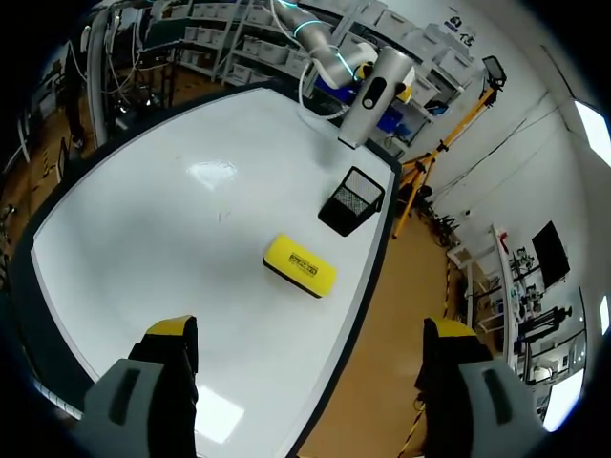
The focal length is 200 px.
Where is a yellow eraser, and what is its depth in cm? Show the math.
Location: (287, 258)
Opposite edges: (270, 247), (331, 288)
Size in the image = √((331 - 270)² + (288 - 247)²) = 73 px
True size ≈ 11.2 cm
Distance from the camera = focal length · true size / size in the image = 200 · 11.2 / 73 = 30.7 cm
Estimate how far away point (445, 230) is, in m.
2.299
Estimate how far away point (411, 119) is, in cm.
170.7
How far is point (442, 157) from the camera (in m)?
1.870
